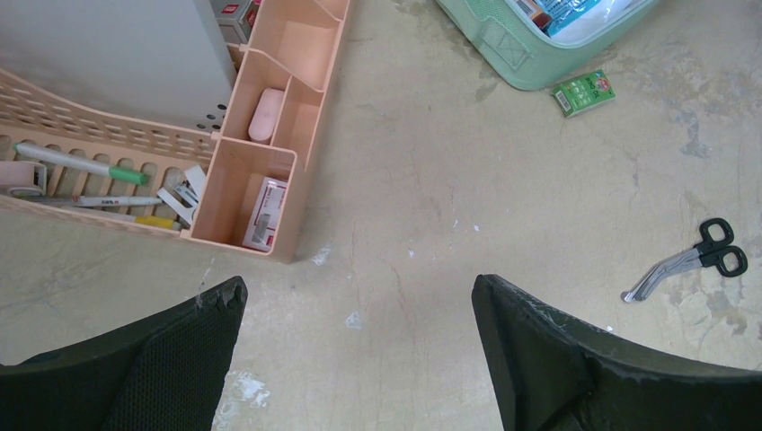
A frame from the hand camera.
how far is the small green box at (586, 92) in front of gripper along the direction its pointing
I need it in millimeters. 294
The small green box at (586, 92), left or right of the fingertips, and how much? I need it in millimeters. right 220
